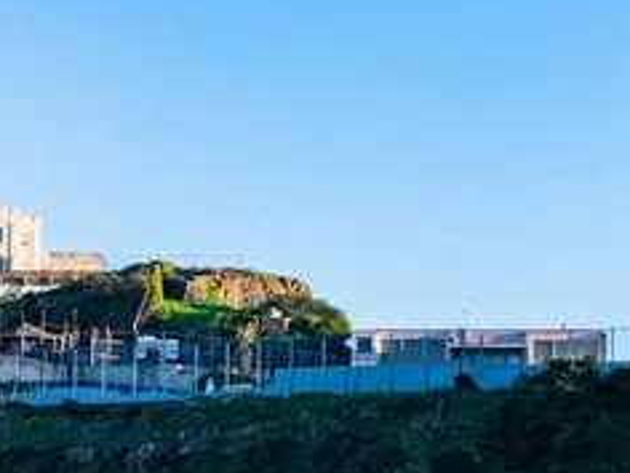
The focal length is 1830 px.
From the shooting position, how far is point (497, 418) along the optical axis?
61734mm

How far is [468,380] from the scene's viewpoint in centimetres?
6791

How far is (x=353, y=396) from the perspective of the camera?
221 feet

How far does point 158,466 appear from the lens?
212 feet

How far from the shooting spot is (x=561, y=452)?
5924 cm

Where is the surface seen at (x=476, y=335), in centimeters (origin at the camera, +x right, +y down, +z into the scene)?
(697, 427, 7898)

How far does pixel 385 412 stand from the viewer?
65.2 meters

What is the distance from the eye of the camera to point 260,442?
64.7m

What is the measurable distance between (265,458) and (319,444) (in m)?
1.92

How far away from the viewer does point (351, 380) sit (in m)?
73.4

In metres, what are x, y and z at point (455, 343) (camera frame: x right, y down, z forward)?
(6.02, 4.59, 78.59)

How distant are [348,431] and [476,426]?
4.81m

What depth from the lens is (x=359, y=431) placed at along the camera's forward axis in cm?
6410

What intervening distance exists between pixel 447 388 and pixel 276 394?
712 centimetres

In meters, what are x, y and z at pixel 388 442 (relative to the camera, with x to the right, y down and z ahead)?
(2.52, 7.04, 62.55)
